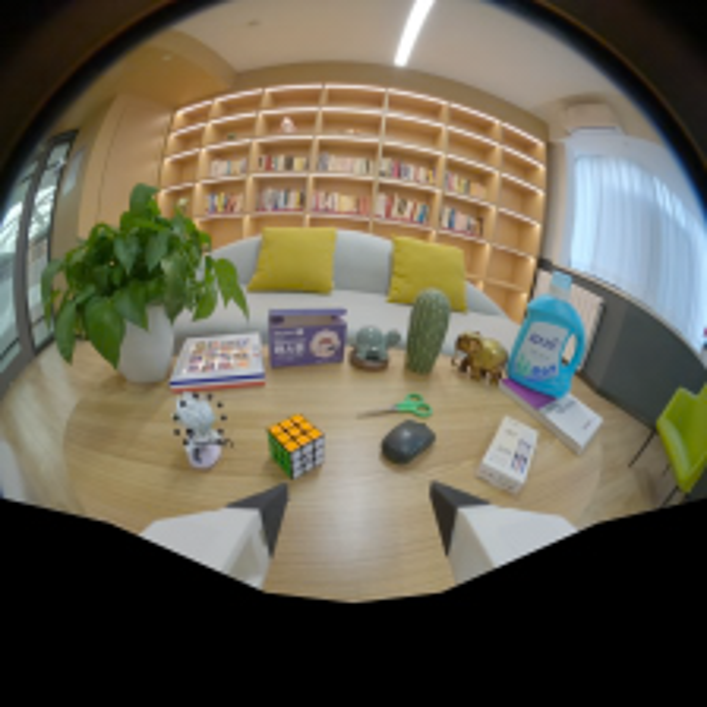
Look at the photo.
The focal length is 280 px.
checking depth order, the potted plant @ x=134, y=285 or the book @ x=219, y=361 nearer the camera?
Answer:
the potted plant
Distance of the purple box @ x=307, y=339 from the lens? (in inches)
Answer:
21.8 inches
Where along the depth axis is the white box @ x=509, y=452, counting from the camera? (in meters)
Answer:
0.350 meters
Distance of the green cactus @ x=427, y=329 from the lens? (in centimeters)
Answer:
54.2 centimeters
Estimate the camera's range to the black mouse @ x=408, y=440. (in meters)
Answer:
0.364 meters
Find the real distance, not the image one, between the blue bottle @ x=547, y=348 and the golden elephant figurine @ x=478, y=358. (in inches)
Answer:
6.6 inches
